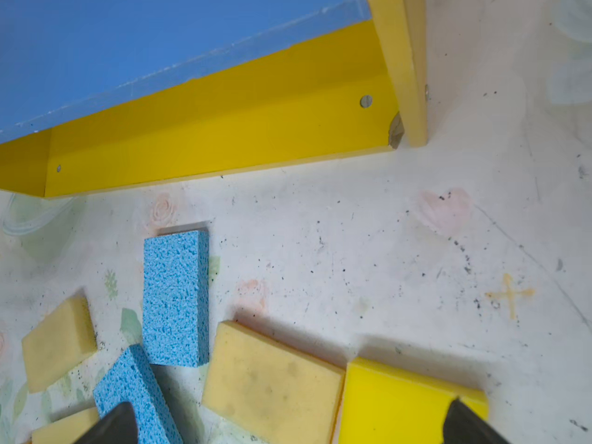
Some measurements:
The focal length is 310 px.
Operator: If the image is read out row by row starting from the top, is the light blue sponge @ [175, 254] reached after the small bright yellow sponge @ [396, 402]?
Robot: no
Operator: Is the sign of range_to(the small bright yellow sponge @ [396, 402]) minus range_to(the light blue sponge @ [175, 254]) negative or positive?
Robot: negative
Operator: In a nearest-first ordering of the light blue sponge @ [175, 254] and the small bright yellow sponge @ [396, 402] by distance from the camera, would placing the small bright yellow sponge @ [396, 402] second be wrong or correct?
Robot: wrong
Operator: Would pushing the light blue sponge @ [175, 254] toward the small bright yellow sponge @ [396, 402] send it rightward in this image?
Robot: yes
Operator: Moving sideways at a steady speed, the small bright yellow sponge @ [396, 402] would exit the picture slowest by heading which way, right or left?
Robot: left
Operator: If an object sitting exactly at the photo's centre swapped places with the light blue sponge @ [175, 254], which way would the light blue sponge @ [175, 254] move, right or left?
Robot: right
